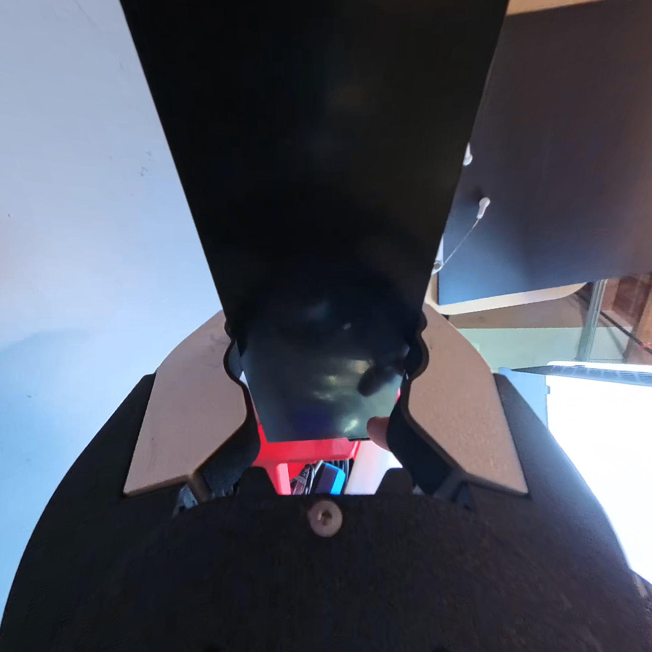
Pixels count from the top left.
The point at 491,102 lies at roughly 28.8cm from the camera.
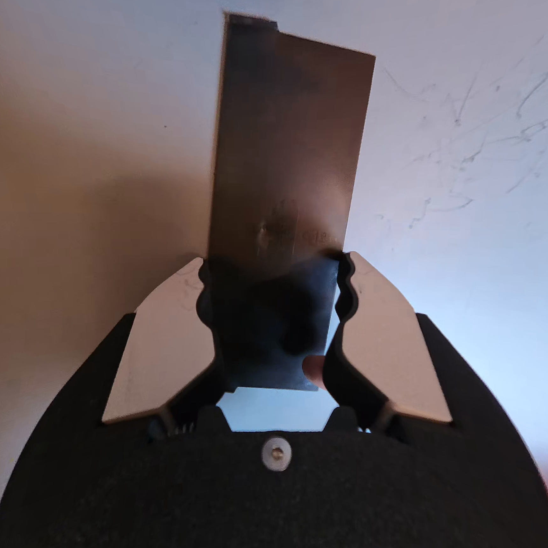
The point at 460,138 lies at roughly 13.2cm from the camera.
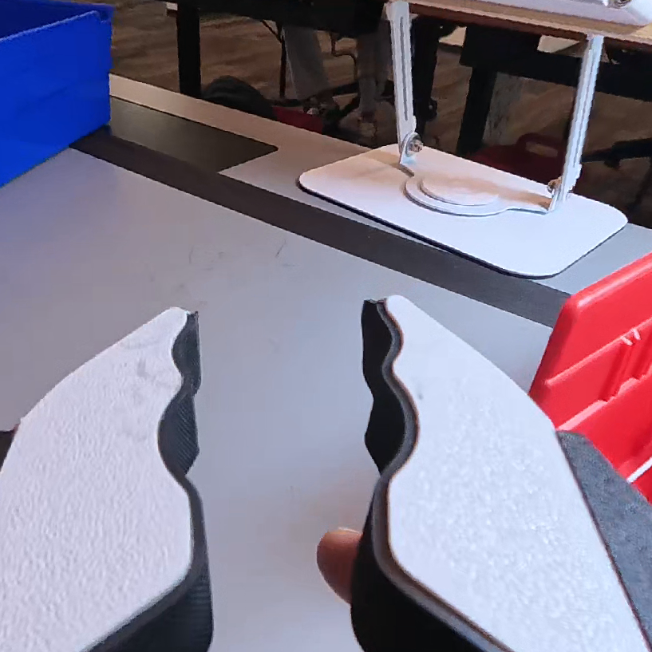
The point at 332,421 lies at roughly 29.5cm from the camera.
